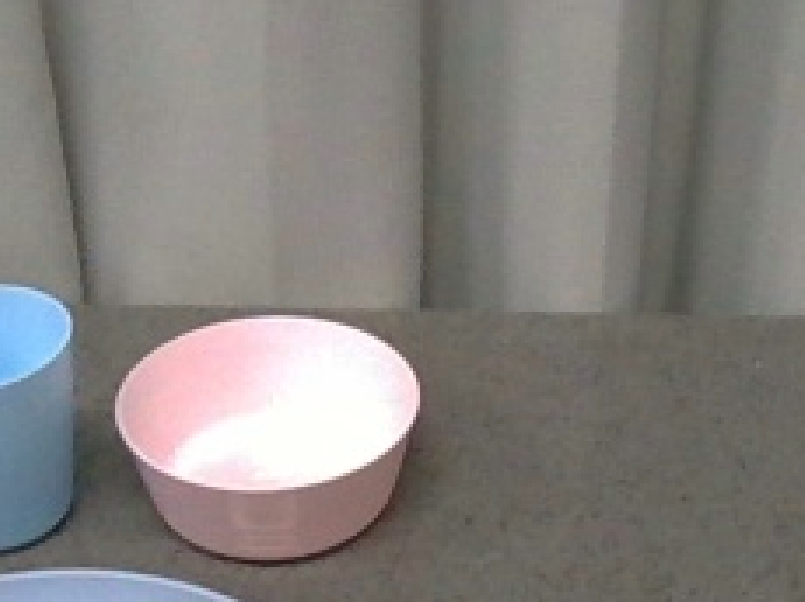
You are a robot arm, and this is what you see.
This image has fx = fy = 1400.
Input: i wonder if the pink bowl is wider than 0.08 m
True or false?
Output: True
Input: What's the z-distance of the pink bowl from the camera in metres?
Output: 0.598
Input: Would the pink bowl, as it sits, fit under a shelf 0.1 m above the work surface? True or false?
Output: True
